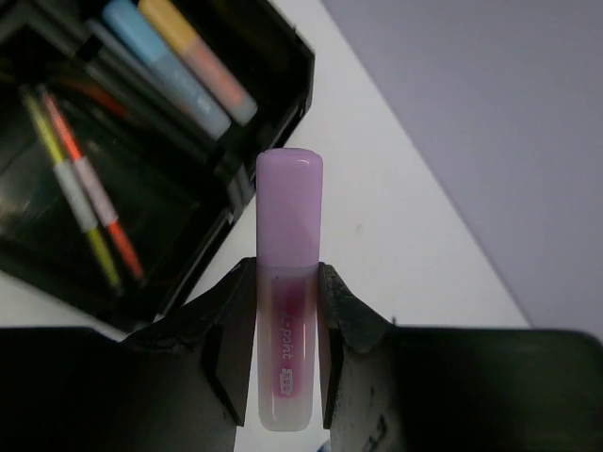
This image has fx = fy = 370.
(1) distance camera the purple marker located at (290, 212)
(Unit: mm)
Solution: Roughly 136 mm from the viewpoint.
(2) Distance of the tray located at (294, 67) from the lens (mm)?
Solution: It's 300 mm away.
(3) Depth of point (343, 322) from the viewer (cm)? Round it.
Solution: Roughly 8 cm from the viewpoint.
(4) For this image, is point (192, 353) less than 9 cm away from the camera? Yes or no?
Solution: Yes.
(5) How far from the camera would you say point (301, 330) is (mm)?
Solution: The depth is 146 mm.
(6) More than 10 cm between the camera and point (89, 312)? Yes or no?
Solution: Yes.
